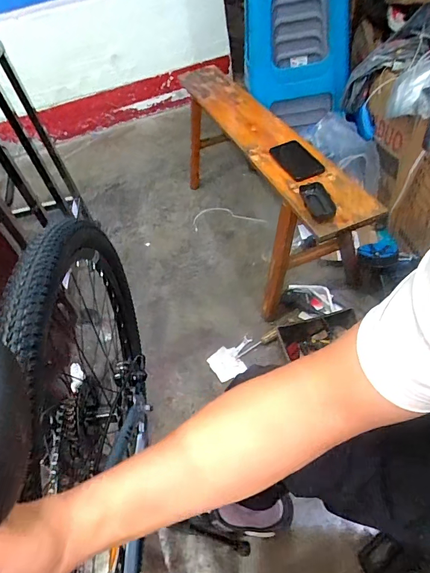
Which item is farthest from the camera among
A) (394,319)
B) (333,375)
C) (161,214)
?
(161,214)

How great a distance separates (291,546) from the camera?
76.4 cm

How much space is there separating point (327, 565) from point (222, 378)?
462 mm

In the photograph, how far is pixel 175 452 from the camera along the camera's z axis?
0.968 ft

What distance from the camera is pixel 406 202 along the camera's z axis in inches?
44.01

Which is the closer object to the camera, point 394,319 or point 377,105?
point 394,319

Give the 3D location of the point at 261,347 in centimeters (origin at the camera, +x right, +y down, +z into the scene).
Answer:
(13.0, 17.2, 107.4)

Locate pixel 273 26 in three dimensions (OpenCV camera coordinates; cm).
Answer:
(19.7, -87.4, 127.8)

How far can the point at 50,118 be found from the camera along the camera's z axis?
2.179 metres

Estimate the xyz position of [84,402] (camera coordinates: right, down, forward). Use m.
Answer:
(-0.219, 0.194, 0.637)

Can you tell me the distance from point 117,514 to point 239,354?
0.811 m

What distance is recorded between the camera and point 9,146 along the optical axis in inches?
50.99

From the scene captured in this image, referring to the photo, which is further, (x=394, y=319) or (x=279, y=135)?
(x=279, y=135)

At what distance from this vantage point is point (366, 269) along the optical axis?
3.555 ft

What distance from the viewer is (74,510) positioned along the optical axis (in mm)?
251

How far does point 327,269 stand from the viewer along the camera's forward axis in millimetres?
1231

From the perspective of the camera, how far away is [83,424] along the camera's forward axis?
63.5 cm

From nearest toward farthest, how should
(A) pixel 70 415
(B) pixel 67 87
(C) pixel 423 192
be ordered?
1. (A) pixel 70 415
2. (C) pixel 423 192
3. (B) pixel 67 87

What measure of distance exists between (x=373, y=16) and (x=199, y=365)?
159.2 cm

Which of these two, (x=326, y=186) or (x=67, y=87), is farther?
(x=67, y=87)

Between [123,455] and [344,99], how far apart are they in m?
1.356

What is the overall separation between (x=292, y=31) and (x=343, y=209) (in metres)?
0.886

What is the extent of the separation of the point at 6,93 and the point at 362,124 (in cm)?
116.4
